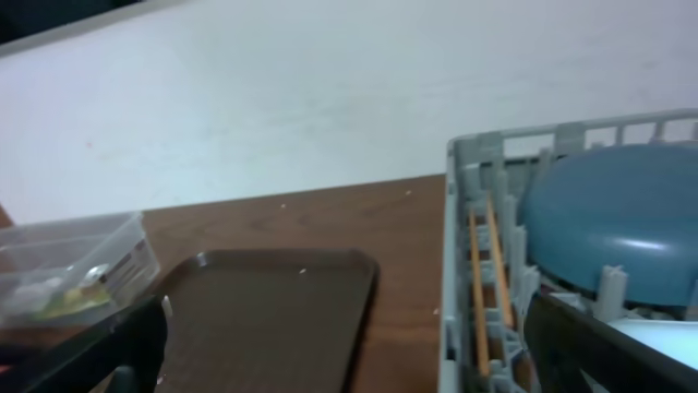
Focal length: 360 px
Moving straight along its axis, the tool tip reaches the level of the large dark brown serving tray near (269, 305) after 25.2 cm.
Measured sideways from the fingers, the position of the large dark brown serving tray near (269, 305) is 9.1 cm left.
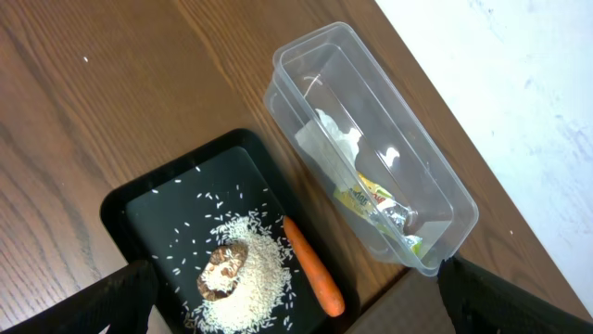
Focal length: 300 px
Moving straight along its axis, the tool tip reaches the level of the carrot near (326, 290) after 19.3 cm.
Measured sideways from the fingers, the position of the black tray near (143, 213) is 17.6 cm left.
